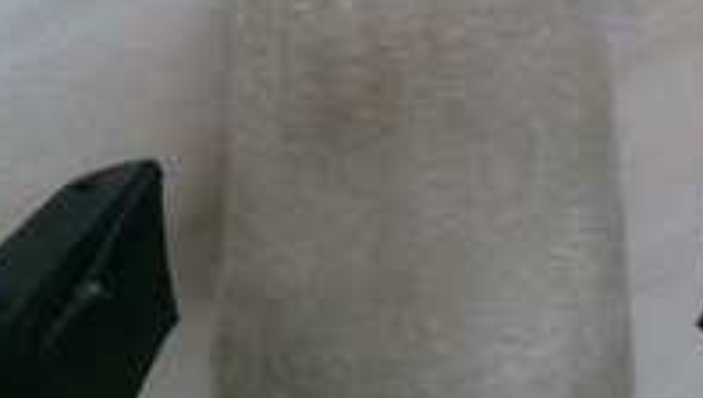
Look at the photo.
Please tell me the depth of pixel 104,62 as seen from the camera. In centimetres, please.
14.0
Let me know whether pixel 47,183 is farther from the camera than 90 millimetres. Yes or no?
Yes.
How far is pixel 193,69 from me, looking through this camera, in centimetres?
14.4
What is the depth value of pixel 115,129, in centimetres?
14.3
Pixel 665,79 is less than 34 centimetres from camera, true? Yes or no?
Yes.
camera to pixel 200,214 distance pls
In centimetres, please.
14.9
